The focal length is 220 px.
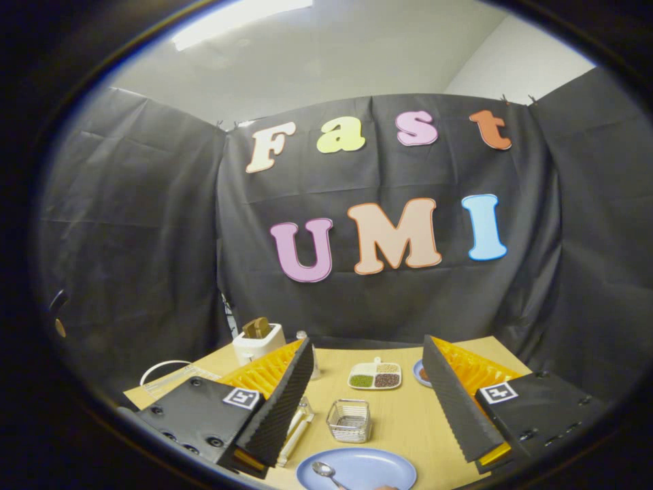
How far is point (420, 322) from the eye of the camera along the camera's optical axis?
767 millimetres

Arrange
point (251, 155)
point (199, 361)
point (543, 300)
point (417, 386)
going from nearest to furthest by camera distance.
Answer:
point (417, 386), point (543, 300), point (199, 361), point (251, 155)

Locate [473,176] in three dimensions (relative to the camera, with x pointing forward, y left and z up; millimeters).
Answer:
(741, -595, 342)

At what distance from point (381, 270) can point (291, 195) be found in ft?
1.82

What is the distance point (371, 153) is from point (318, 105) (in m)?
0.54

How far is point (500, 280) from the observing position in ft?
2.12

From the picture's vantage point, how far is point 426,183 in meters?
0.81

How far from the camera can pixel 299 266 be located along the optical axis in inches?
37.71

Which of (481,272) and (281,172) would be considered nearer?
(481,272)

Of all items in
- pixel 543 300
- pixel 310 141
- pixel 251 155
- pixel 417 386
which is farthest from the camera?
pixel 251 155

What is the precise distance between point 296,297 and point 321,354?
31.1cm

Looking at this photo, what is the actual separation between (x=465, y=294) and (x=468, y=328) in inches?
6.34

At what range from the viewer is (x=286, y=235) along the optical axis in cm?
98.9

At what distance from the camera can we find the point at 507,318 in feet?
2.03

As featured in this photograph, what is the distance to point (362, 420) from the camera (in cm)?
34.8

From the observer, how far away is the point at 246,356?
552 mm

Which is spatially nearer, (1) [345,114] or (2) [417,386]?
(2) [417,386]

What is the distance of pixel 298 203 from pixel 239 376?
3.088ft

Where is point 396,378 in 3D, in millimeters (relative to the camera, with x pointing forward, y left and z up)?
(506, -181, -438)

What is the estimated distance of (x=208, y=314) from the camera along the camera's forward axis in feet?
3.19

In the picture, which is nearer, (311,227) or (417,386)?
(417,386)

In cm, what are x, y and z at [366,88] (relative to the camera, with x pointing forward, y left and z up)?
(127.9, -21.8, 138.6)

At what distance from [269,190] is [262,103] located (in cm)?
102.6
